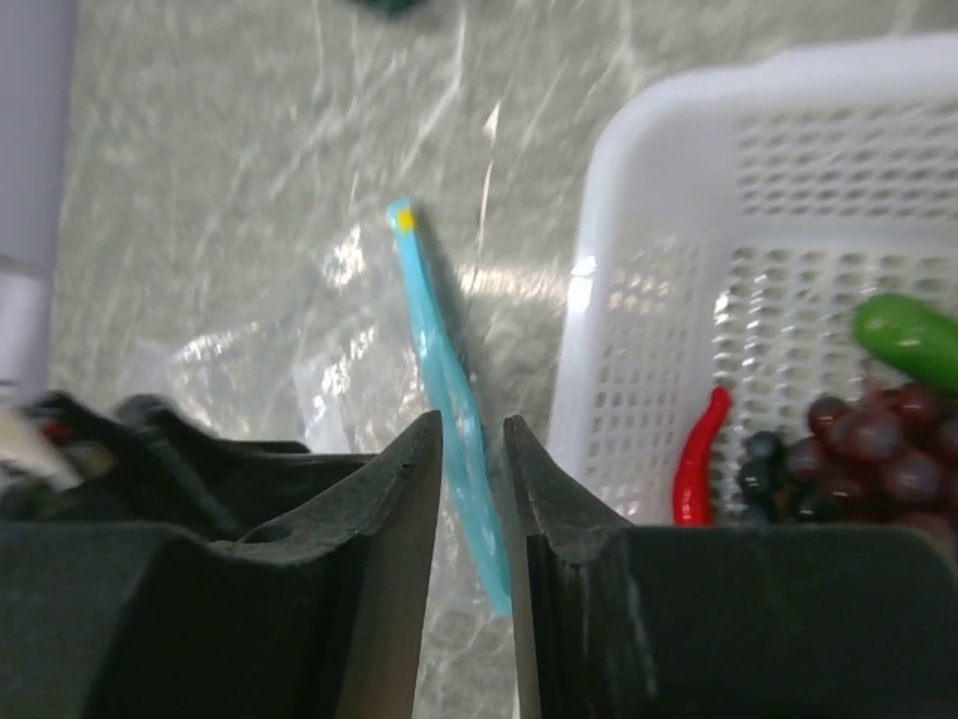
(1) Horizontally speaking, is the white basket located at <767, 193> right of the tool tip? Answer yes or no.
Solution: yes
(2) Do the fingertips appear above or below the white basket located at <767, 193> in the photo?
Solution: below
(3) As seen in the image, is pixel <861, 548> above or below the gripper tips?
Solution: below
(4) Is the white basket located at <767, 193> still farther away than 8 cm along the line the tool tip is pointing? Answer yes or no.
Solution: yes
